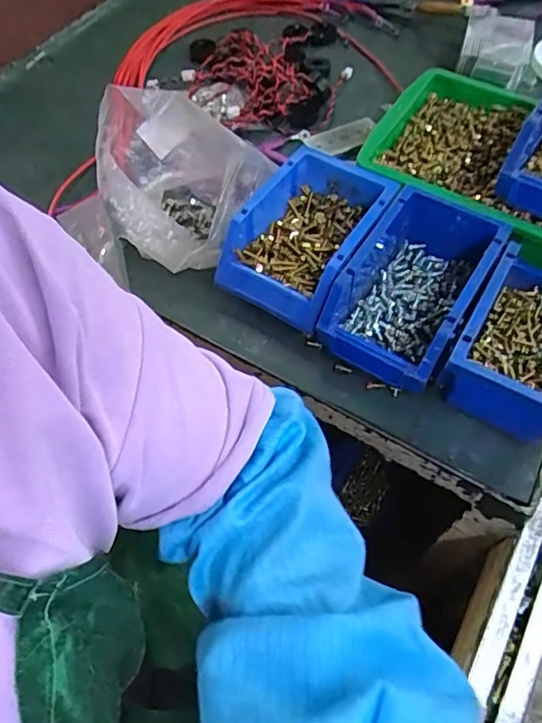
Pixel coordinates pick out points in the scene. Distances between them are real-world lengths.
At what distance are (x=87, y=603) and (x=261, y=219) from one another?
1.225 ft

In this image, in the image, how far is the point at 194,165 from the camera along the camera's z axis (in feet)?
1.82

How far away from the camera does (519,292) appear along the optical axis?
0.49 meters

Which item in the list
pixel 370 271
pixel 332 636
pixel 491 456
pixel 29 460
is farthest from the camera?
pixel 370 271

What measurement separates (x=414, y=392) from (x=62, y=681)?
341mm

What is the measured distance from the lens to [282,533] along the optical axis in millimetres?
266

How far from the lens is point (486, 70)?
0.61 meters

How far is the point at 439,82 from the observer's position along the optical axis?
1.985 ft

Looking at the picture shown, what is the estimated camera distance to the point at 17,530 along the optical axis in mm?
183

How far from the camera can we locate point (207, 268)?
20.50 inches

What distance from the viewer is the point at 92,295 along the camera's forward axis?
0.721 feet

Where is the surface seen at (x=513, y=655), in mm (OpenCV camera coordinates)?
(173, 210, 389)

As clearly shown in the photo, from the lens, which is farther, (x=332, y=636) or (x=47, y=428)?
(x=332, y=636)

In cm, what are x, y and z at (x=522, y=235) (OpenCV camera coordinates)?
(22.3, -11.2, 48.3)

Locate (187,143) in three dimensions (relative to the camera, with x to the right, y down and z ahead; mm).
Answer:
(-82, -215, 537)

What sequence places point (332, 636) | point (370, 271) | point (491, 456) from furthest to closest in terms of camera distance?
1. point (370, 271)
2. point (491, 456)
3. point (332, 636)

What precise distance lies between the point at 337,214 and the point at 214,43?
35.9 centimetres

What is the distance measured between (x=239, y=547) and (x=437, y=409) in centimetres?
25.3

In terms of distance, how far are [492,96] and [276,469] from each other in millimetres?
515

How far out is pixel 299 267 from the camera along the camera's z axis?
50.0 centimetres

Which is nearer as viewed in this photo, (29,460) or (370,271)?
(29,460)

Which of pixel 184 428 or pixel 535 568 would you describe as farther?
pixel 535 568

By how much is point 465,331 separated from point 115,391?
292 mm
